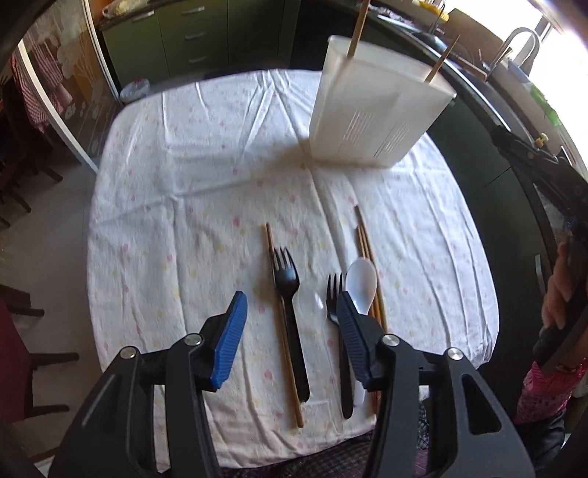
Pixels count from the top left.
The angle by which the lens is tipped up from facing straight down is 21 degrees.
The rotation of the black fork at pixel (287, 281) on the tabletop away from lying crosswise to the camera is 79 degrees.
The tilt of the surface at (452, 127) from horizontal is 90 degrees.
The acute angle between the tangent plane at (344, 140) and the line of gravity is 1 degree.
